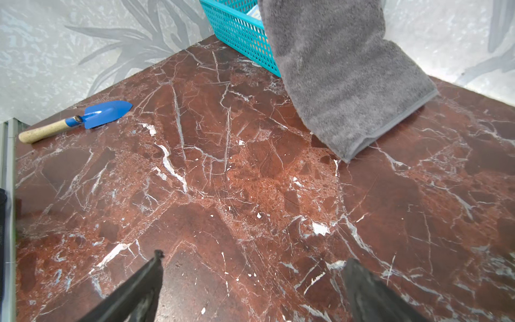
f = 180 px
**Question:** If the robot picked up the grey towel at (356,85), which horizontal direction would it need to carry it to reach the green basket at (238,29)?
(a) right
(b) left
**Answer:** (b)

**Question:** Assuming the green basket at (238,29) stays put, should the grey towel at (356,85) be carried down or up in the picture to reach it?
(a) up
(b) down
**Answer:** (a)

